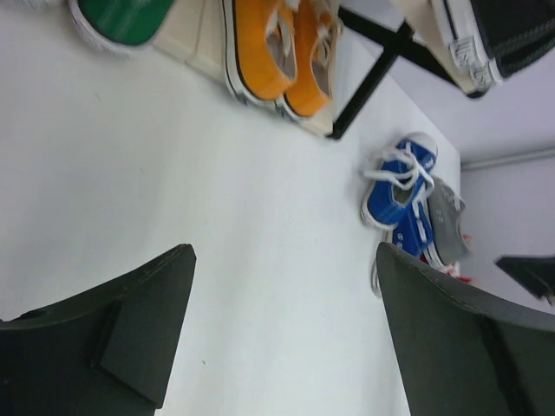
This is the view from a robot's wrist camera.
- Counting pixel columns from the left edge, does the green shoe at <122, 28> sit in a higher-numbered column than the black shoe at <494, 38>?
- No
- If the black shoe at <494, 38> were slid straight toward the green shoe at <122, 28>, would it move right or left across the image?
- Left
